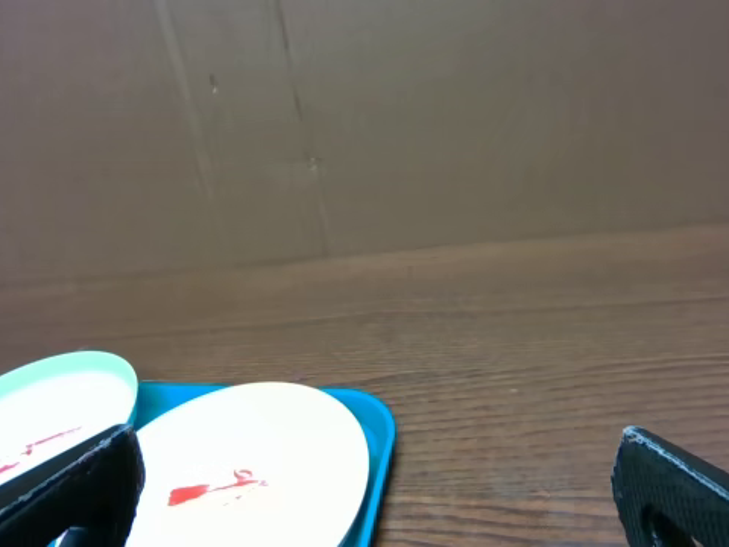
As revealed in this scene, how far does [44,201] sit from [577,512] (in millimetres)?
743

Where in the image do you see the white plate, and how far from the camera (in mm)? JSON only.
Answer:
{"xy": [249, 456], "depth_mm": 339}

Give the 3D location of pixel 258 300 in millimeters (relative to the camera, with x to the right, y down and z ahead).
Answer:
(-120, 30, 564)

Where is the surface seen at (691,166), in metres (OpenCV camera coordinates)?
(0.352, -0.115, 0.517)

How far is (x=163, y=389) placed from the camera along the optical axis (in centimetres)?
41.6

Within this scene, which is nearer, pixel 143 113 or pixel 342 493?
pixel 342 493

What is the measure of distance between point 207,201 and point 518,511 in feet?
1.738

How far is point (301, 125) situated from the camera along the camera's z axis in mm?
586

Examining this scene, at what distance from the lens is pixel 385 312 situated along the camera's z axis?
0.492m

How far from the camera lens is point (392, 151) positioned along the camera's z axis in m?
0.577

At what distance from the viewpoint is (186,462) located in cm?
34.4

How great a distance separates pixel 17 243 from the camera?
0.732 meters

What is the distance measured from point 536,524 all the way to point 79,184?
0.680m

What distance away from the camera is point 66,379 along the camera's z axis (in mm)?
438

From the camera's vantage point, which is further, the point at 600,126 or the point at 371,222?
the point at 371,222

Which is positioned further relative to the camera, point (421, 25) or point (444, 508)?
point (421, 25)

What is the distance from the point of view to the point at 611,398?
0.331 m

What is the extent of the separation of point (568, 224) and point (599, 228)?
0.113 feet
